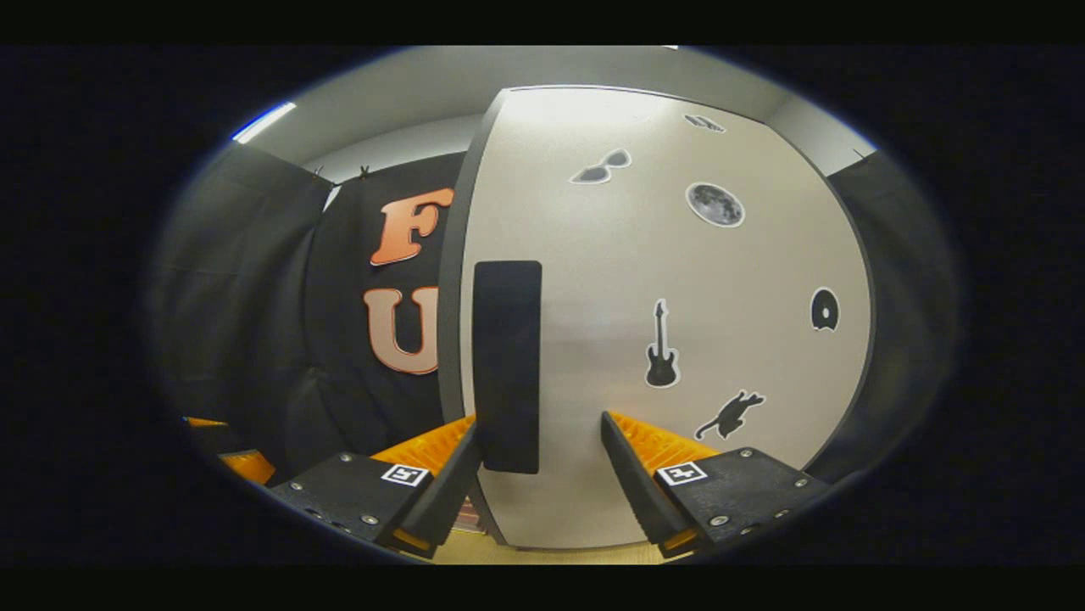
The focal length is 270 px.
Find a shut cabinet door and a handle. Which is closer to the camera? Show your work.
Shut cabinet door: at (670, 280), depth ≈ 14.5 cm
Handle: at (507, 365), depth ≈ 11.7 cm
Comparison: 11.7 < 14.5
Answer: handle
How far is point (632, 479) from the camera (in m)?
0.084
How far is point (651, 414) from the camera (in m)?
0.142
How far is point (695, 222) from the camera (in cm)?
14.6
